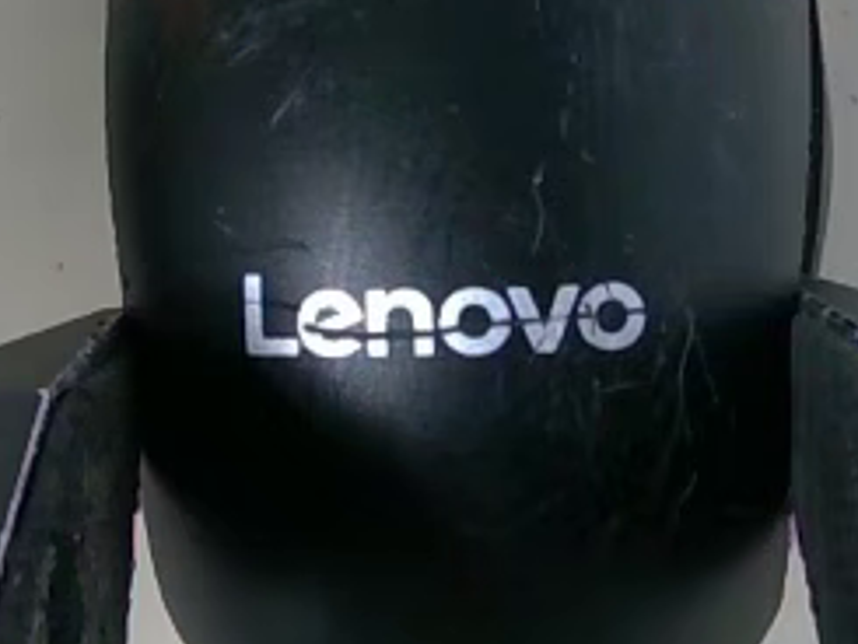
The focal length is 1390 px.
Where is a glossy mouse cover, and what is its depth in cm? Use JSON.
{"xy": [467, 68], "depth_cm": 8.8}
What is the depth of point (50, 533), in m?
0.072
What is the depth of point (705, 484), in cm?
8.8
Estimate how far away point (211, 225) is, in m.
0.091
